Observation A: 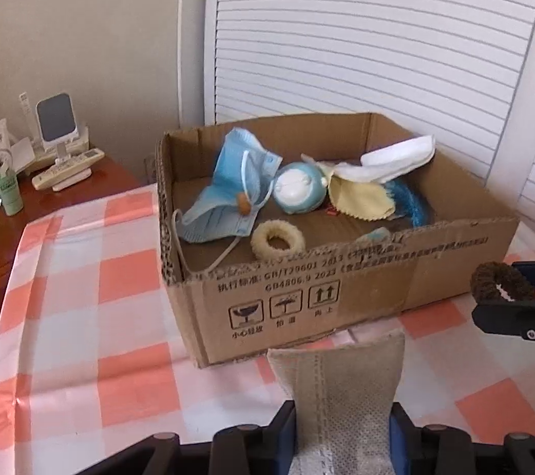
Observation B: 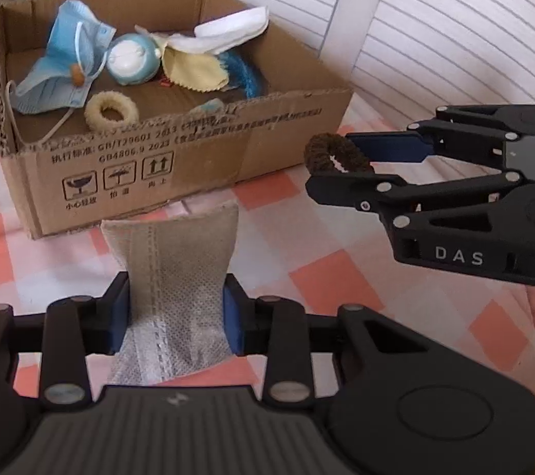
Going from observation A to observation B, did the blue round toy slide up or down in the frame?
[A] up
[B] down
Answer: A
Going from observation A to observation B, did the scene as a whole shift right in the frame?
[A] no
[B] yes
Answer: A
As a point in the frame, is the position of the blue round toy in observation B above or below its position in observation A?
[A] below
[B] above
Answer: B
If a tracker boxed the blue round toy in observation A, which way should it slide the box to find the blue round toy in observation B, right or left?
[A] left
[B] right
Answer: A
